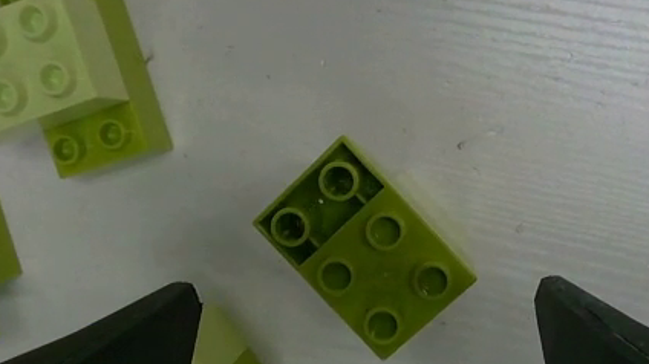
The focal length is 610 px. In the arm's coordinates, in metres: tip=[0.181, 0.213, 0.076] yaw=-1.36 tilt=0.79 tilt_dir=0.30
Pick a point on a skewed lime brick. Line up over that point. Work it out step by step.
Skewed lime brick: at (385, 263)
Going straight down, the gripper lands at: (366, 291)
Error right in the picture ≈ 0.006 m
Error up in the picture ≈ 0.007 m
Picture right, in the arm's axes = (cos(yaw), sin(yaw)) = (cos(-1.36), sin(-1.36)) = (0.209, -0.978)
Picture up, in the arm's axes = (-sin(yaw), cos(yaw)) = (0.978, 0.209)
Move = error right × picture right + error up × picture up = 0.006 × (0.209, -0.978) + 0.007 × (0.978, 0.209) = (0.008, -0.004) m
Goal = tip + move = (0.181, 0.213) + (0.008, -0.004) = (0.189, 0.209) m
Length of the move = √(0.008² + (-0.004)²) = 0.009 m
Already lined up (within 0.02 m)? 0.009 < 0.02, so yes
